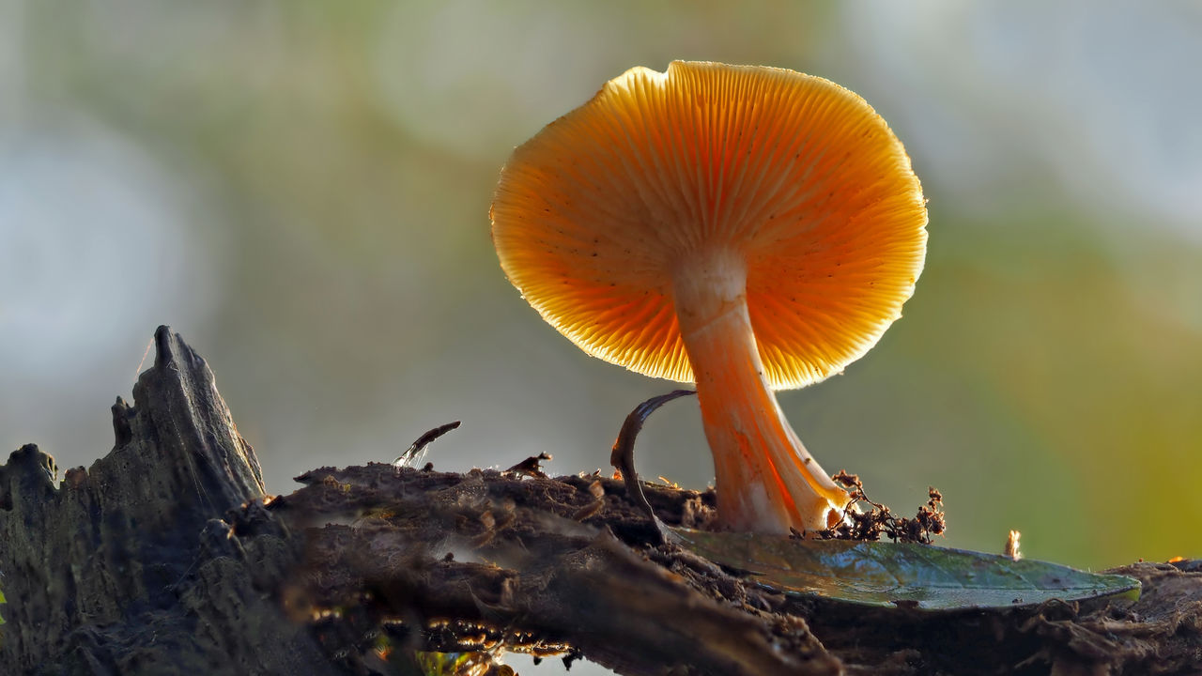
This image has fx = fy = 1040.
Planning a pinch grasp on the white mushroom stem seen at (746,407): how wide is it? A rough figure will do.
9 millimetres

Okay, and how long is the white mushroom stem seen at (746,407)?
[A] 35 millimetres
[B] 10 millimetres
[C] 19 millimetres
[A]

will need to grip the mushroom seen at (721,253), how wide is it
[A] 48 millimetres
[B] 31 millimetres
[A]

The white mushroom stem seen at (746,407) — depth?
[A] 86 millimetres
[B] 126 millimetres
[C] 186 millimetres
[B]

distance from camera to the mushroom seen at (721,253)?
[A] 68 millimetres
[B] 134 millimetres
[B]

